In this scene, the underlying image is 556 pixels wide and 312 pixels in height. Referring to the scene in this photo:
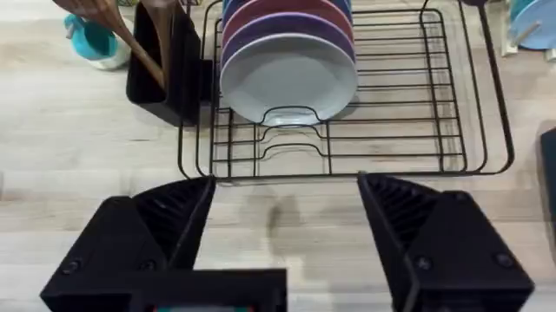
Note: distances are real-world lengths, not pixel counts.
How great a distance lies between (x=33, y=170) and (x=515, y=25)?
756mm

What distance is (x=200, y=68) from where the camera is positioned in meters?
0.47

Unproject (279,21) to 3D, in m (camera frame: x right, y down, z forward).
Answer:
(-0.003, -0.140, 0.341)

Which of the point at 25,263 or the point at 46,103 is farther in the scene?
the point at 46,103

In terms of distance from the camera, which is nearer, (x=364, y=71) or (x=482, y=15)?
(x=482, y=15)

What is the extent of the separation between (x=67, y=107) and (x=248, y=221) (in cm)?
35.3

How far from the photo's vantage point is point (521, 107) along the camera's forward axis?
18.78 inches

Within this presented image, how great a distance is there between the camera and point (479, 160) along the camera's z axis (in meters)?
0.46

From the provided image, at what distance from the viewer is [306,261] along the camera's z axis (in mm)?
438

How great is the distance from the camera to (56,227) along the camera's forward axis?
468mm

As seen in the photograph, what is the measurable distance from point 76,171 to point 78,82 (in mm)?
152

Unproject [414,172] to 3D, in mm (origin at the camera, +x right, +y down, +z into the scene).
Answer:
(185, 29, 443)

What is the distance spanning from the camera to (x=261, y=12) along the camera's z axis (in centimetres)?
34.8

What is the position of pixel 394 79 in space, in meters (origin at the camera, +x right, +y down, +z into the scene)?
(0.177, -0.114, 0.498)

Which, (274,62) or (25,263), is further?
(25,263)

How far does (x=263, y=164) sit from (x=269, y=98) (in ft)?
0.32

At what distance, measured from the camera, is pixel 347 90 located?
0.42 m

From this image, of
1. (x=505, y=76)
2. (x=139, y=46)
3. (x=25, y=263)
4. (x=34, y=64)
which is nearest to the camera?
(x=139, y=46)

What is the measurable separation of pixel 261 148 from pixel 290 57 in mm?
151

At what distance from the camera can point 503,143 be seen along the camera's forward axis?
1.522 ft

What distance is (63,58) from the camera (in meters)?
0.54

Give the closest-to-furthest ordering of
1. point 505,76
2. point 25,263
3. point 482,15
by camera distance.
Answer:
1. point 482,15
2. point 25,263
3. point 505,76

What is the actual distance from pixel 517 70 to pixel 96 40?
25.20 inches
